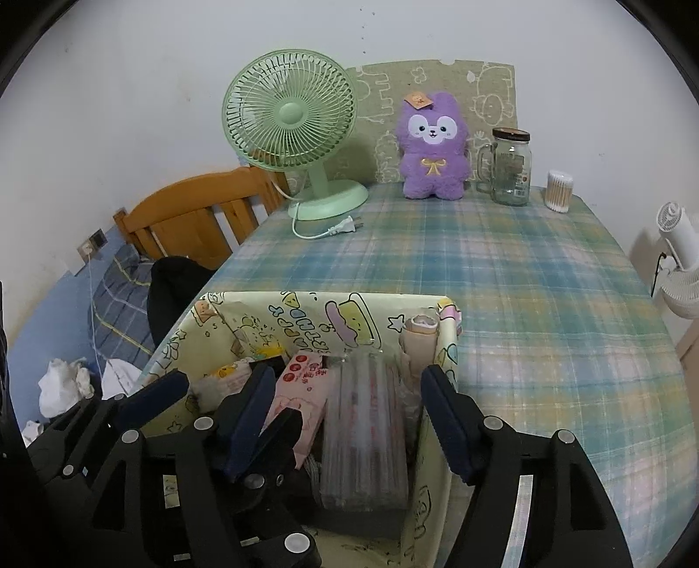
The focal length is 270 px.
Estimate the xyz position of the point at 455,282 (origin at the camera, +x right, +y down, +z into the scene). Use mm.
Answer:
(126, -22, 299)

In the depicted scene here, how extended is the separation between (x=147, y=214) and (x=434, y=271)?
3.514 ft

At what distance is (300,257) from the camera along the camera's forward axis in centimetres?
40.4

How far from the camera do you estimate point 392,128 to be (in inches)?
18.95

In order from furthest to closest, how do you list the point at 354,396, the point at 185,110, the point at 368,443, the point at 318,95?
the point at 185,110 → the point at 318,95 → the point at 354,396 → the point at 368,443

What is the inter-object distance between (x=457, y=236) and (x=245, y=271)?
0.33 metres

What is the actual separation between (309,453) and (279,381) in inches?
2.31

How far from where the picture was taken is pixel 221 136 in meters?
0.56

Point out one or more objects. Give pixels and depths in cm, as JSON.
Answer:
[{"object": "beige roll", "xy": [420, 345], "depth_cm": 14.2}, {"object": "purple plush toy", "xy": [433, 149], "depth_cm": 40.6}, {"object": "yellow cartoon-print fabric bin", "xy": [280, 315], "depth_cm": 18.9}]

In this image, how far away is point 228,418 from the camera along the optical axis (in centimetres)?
7.7

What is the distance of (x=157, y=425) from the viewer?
0.14m

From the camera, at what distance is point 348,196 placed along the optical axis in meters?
0.50

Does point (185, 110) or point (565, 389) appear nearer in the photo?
point (565, 389)

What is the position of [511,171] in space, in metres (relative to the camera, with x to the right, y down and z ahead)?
(0.289, -0.227, 0.369)

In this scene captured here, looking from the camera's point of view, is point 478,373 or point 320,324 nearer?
point 320,324

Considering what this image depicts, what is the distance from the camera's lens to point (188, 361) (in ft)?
0.60

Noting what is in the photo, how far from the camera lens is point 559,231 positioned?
331 millimetres
